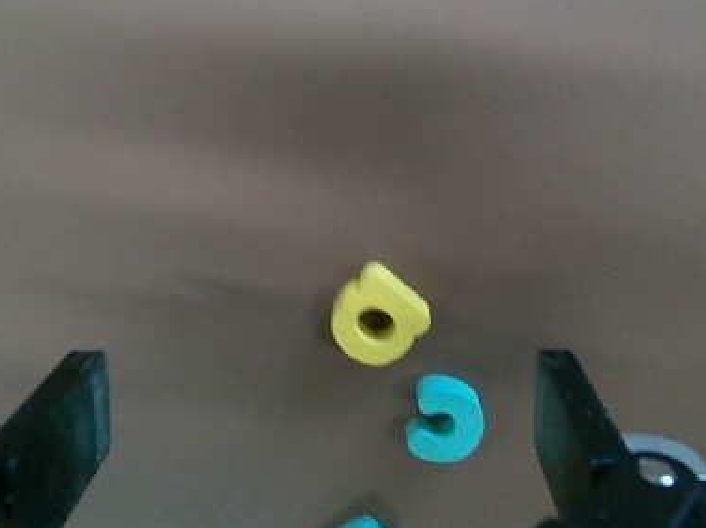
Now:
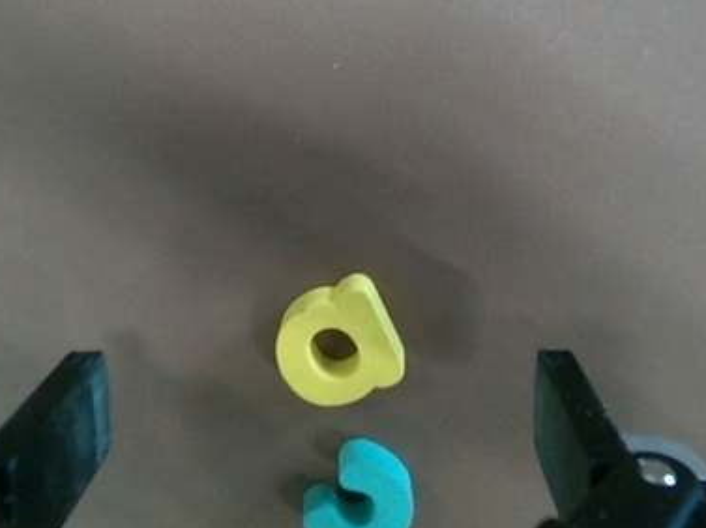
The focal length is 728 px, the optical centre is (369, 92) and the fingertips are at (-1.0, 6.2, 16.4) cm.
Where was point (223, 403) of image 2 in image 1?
[309, 379]
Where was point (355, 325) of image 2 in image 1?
[383, 301]
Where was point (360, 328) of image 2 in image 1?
[388, 303]
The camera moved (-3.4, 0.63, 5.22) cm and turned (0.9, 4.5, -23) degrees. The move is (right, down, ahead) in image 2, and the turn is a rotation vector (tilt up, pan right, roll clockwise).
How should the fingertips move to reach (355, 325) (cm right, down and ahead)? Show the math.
In image 1: (383, 301)
Lens distortion: small
Corrected for the turn = (383, 301) rotated by (-0.9, -4.5, 23) degrees = (241, 292)
Disparity in x = 241 - 355 = -114 px
Pixels from centre = 241 - 369 = -128 px
Depth = (focal length × move right - pixels from centre × move ahead) / disparity = (728 × (-3.4) - (-128) × 5.22) / (-114) = (-2475.2 - (-668.16)) / (-114) = -1807.04 / (-114) = 15.9 cm
Right of the camera = (x - centre x) × depth / focal length = (355 - 369) × 15.9 / 728 = -0.3 cm
Down from the camera = (y - centre y) × depth / focal length = (325 - 92) × 15.9 / 728 = 5.1 cm
Offset = (right, down, depth) - fingertips = (-0.3, 5.1, 15.9) - (-1.0, 6.2, 16.4) = (0.7, -1.1, -0.5) cm
Is that point where the fingertips would close? maybe
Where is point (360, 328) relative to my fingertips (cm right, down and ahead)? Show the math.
In image 1: (388, 303)
Lens distortion: small
Corrected for the turn = (388, 303) rotated by (-0.9, -4.5, 23) degrees = (245, 296)
Disparity in x = 245 - 360 = -115 px
Pixels from centre = 245 - 369 = -124 px
Depth = (focal length × move right - pixels from centre × move ahead) / disparity = (728 × (-3.4) - (-124) × 5.22) / (-115) = (-2475.2 - (-647.28)) / (-115) = -1827.92 / (-115) = 15.9 cm
Right of the camera = (x - centre x) × depth / focal length = (360 - 369) × 15.9 / 728 = -0.2 cm
Down from the camera = (y - centre y) × depth / focal length = (328 - 92) × 15.9 / 728 = 5.2 cm
Offset = (right, down, depth) - fingertips = (-0.2, 5.2, 15.9) - (-1.0, 6.2, 16.4) = (0.8, -1.0, -0.5) cm
Is that point where the fingertips would close? maybe
